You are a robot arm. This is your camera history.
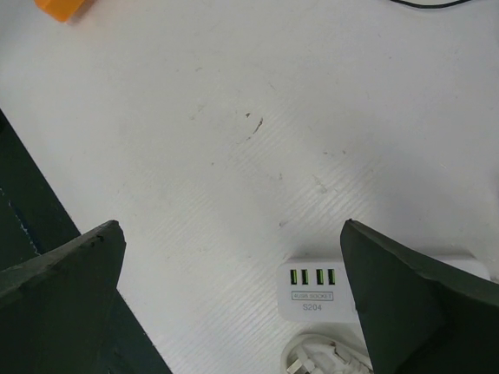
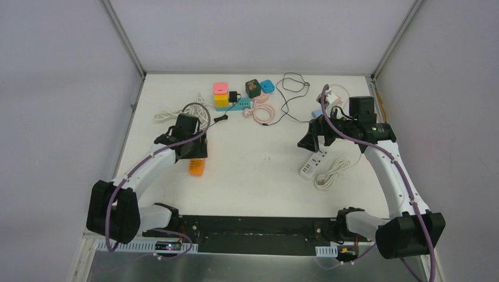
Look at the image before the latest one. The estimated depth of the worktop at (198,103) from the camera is 15.3 inches.
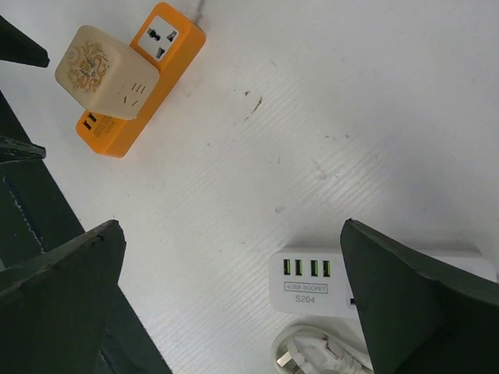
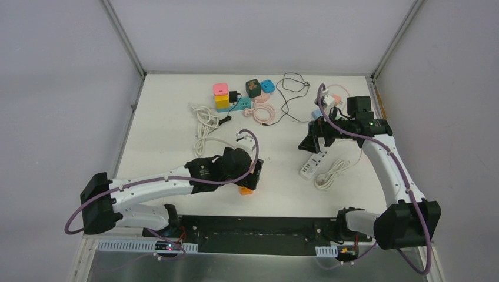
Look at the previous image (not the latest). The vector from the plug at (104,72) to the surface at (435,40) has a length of 10.3 inches.
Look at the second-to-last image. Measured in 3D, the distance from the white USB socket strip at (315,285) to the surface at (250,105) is 6.7 inches.
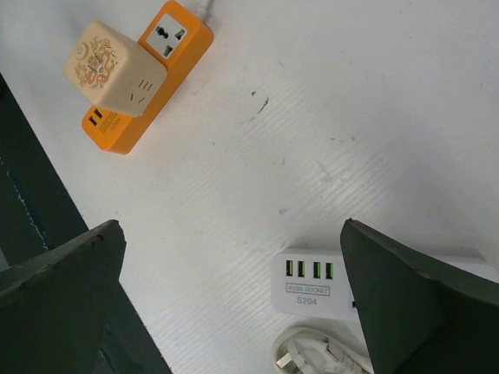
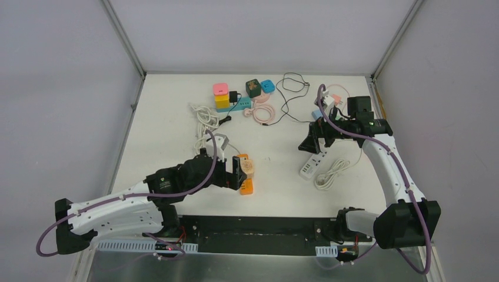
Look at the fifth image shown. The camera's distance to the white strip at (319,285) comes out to 11.5 inches.
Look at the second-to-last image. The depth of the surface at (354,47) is 12.6 inches.
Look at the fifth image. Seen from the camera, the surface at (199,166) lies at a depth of 14.3 inches.
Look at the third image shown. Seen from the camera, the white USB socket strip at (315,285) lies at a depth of 11.5 inches.
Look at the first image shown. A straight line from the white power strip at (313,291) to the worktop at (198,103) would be 8.6 inches long.
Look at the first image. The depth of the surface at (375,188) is 13.0 inches.
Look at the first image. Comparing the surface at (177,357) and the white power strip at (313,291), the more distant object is the surface at (177,357).
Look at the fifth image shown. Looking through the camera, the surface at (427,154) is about 11.7 inches away.
